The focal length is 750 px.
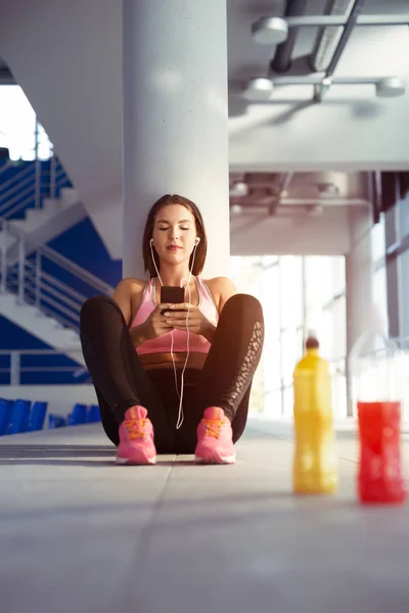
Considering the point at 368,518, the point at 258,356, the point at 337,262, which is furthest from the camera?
the point at 337,262

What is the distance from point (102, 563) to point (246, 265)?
12813 mm

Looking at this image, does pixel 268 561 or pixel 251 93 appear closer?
pixel 268 561

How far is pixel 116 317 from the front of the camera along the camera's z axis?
1.72 metres

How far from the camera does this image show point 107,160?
606 centimetres

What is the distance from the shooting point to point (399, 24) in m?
4.18

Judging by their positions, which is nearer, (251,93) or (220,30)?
(220,30)

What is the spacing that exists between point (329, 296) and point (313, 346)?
984cm

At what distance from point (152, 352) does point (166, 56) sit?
1146 millimetres

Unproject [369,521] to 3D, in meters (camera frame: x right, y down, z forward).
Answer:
(0.20, 0.26, 0.92)

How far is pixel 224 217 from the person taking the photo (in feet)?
8.40

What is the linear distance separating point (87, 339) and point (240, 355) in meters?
0.35

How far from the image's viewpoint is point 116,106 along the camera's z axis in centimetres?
499

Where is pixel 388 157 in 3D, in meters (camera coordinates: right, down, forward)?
(1.30, -1.05, 5.34)

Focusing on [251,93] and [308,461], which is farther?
[251,93]

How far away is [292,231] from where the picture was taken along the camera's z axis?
8984 millimetres

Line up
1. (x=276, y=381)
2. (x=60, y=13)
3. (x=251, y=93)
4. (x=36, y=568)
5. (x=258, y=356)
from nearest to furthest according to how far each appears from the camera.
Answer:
(x=36, y=568) < (x=258, y=356) < (x=60, y=13) < (x=251, y=93) < (x=276, y=381)

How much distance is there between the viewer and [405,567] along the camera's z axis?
67 cm

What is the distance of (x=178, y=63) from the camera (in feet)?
8.54

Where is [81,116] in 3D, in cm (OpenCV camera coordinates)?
(-85, -131, 520)

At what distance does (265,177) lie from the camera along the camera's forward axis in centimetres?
775

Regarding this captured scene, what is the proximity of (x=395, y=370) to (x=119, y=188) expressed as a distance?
3097 millimetres

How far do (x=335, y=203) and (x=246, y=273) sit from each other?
5016 millimetres
